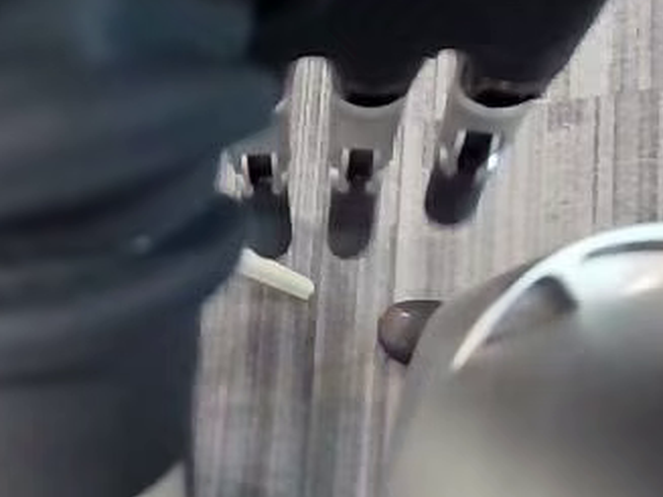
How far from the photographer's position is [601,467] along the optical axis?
0.10 m

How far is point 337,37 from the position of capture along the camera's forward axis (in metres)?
0.07

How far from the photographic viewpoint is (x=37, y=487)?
58 millimetres

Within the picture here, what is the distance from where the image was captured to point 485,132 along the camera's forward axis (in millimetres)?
134

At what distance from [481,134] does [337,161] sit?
0.113 feet

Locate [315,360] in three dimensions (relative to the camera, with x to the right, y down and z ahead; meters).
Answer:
(-0.016, 0.115, 0.619)

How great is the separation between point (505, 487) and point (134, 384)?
7.2 centimetres

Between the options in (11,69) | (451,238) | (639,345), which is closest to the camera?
(11,69)

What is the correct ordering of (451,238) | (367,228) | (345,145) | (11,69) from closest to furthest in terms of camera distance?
1. (11,69)
2. (345,145)
3. (367,228)
4. (451,238)

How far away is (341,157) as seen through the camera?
0.15 meters

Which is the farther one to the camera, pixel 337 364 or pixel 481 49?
pixel 337 364

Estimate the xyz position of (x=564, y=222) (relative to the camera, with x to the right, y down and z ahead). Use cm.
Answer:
(21.2, -2.2, 56.8)

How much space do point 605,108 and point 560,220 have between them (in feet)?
0.36

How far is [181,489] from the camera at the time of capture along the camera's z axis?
0.07m

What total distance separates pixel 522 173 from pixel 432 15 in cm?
54.8

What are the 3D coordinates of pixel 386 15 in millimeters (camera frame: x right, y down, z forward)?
(6, -25, 69)

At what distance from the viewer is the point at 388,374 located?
59.0 cm

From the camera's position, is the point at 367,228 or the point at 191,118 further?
the point at 367,228

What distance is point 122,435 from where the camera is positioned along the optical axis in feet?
0.20

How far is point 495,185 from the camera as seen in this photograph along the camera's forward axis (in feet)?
1.96

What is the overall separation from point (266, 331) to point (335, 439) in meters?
0.13

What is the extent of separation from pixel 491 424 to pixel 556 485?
0.06 meters

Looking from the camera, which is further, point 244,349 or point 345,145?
point 244,349
